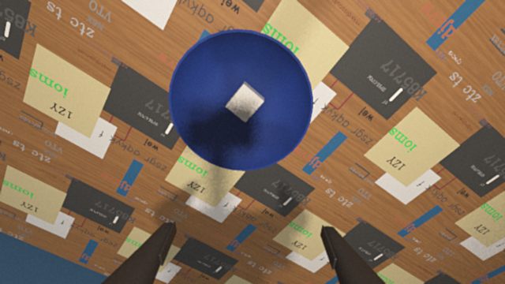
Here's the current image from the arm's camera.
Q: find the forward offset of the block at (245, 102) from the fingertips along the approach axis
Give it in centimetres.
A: 20.0 centimetres
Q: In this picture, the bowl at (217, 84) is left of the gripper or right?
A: left
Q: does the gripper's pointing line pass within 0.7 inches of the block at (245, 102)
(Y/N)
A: N
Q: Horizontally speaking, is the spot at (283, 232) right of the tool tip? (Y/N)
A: Y
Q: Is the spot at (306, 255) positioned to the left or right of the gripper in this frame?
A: right
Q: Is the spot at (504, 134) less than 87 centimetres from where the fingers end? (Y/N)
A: Y
